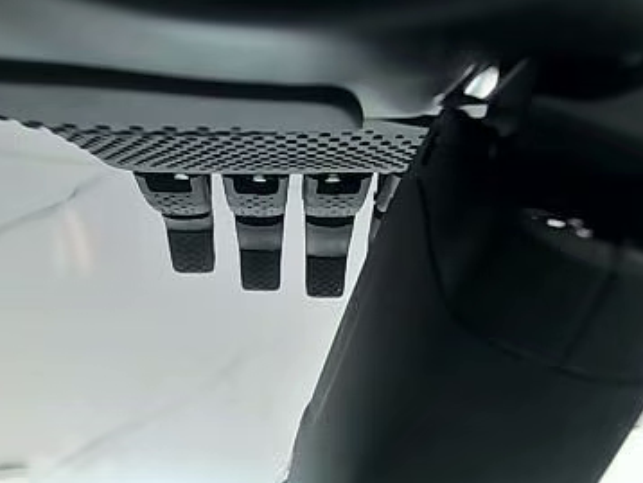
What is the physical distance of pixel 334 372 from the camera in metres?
0.070

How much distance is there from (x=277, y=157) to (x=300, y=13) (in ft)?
0.154

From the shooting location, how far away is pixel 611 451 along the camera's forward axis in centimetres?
6.1

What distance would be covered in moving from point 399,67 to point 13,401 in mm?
915

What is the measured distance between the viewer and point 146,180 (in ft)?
0.443

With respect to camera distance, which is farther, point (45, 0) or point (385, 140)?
point (385, 140)

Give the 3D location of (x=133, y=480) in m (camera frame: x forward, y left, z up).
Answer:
(1.019, 0.366, -0.465)

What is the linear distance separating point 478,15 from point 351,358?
0.039 m

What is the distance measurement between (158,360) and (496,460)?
902 millimetres

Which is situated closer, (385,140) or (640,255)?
(640,255)

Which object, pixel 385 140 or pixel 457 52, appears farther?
pixel 385 140

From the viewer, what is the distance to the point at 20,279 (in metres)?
0.708

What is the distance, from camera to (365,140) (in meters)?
0.089

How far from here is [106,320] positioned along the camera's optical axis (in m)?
0.807

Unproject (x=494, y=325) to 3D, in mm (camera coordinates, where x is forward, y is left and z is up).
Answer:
(54, -17, -8)

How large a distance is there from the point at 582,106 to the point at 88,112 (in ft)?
0.177

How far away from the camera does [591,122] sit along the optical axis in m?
0.054

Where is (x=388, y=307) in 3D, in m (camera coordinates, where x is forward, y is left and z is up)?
(0.060, -0.007, -0.007)

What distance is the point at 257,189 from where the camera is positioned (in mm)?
152

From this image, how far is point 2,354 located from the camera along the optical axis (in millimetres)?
749
